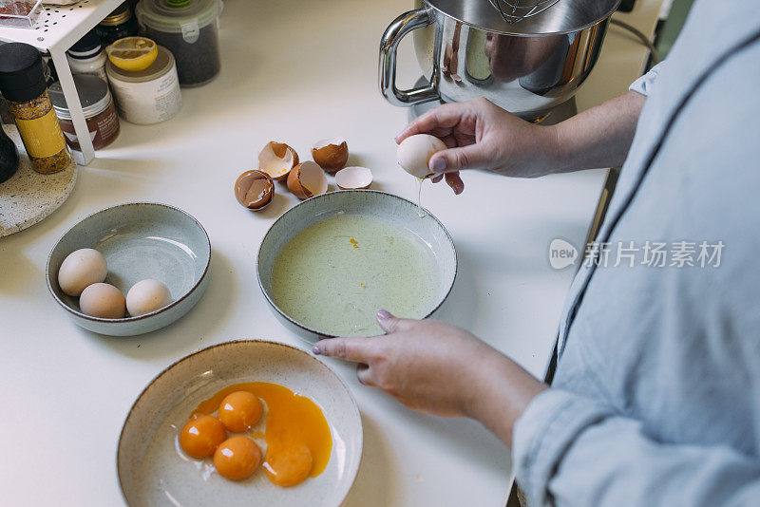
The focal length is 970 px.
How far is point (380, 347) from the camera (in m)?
0.870
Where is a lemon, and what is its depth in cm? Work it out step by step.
Location: (132, 53)
Edge pixels: (107, 54), (158, 52)
Span in the image = sqrt((158 - 107)^2 + (54 - 52)^2) = 51 px
Physical span ≈ 5.8 cm
Distance = focal length * physical span / span in the image = 970 * 5.8 / 51 = 110.3 cm
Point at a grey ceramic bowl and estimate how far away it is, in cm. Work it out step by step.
Location: (355, 207)
Edge pixels: (258, 251), (445, 228)
Span in the image = sqrt((445 - 258)^2 + (251 - 228)^2) = 188 px
Physical span ≈ 20.2 cm
Distance = focal length * physical span / span in the image = 970 * 20.2 / 188 = 104.2 cm
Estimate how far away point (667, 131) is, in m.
0.738
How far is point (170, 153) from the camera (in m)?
1.139
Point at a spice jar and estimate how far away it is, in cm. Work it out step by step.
Location: (147, 90)
Edge pixels: (115, 97), (179, 83)
Span in the image = sqrt((179 - 115)^2 + (97 - 83)^2) = 66 px
Physical span ≈ 7.7 cm
Distance = focal length * physical span / span in the image = 970 * 7.7 / 66 = 113.2 cm
